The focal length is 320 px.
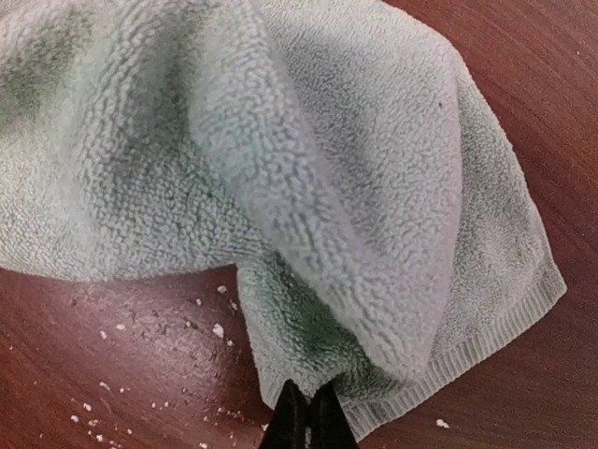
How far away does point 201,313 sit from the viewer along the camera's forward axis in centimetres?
10.7

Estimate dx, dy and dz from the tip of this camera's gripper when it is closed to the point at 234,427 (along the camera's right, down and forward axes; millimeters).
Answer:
(-29, 27, 13)

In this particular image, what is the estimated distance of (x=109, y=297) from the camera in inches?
4.15

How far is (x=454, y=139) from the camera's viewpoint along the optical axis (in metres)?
0.101

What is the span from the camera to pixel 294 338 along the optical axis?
0.302ft

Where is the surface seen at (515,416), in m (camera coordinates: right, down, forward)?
(0.105, 0.097, 0.112)

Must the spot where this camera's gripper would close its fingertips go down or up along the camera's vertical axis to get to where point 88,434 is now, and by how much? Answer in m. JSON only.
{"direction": "down", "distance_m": 0.044}

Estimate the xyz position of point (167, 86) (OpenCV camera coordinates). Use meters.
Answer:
(-0.044, -0.044, 0.089)

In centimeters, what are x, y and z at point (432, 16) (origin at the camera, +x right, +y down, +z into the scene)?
(6.0, -9.7, 11.9)

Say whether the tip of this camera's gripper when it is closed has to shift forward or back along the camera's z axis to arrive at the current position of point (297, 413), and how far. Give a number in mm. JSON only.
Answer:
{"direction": "back", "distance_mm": 21}

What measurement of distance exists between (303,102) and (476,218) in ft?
0.253

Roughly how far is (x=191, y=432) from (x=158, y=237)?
0.081 meters

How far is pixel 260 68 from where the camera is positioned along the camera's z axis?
3.39 inches

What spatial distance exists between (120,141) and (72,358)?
3.74 inches

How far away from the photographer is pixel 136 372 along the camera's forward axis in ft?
0.343

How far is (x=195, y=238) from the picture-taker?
98mm

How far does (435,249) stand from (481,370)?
0.068 meters

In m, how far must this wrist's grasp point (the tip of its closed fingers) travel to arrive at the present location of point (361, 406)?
0.026

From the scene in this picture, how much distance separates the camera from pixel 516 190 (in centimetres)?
10.9

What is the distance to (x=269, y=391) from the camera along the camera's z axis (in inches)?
3.82

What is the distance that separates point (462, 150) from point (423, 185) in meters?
0.029

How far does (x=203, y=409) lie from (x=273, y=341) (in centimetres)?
4.9
